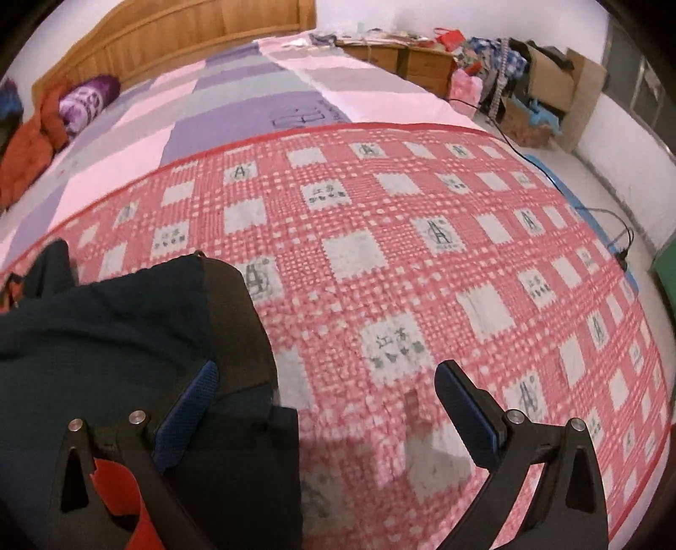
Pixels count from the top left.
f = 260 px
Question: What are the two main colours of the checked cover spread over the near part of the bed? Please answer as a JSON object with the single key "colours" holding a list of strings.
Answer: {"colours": ["red", "white"]}

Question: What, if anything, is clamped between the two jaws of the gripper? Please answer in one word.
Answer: Nothing

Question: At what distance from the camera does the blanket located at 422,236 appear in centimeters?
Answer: ~21.3 centimeters

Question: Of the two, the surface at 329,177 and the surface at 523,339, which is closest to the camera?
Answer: the surface at 523,339

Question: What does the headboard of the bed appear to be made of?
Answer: Light brown wood

